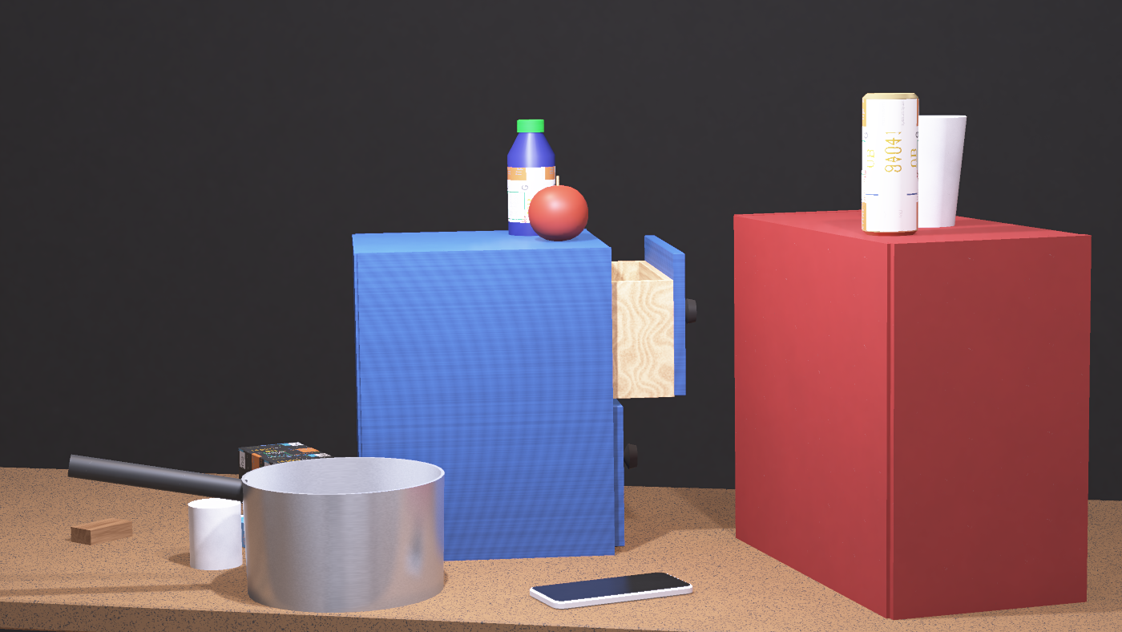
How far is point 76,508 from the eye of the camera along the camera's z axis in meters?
2.760

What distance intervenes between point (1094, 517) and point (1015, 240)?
0.568 meters

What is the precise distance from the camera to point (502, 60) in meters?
5.034

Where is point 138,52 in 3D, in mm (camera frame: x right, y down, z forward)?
(-919, -573, 5101)

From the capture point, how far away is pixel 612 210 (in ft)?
16.575

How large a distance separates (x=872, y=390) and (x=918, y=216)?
0.724 feet

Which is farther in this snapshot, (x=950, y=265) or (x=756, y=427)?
(x=756, y=427)

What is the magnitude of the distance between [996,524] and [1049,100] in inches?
113.74

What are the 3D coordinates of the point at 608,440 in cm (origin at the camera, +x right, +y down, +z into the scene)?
(5.0, 13.0, 245.3)

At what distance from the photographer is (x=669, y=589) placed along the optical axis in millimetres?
2279

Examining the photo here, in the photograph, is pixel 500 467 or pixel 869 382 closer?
pixel 869 382

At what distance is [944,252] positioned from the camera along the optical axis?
215.2cm

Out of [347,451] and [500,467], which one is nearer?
[500,467]

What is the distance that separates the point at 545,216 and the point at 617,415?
0.738ft

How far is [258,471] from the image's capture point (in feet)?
7.732

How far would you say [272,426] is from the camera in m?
5.174

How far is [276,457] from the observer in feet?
8.853
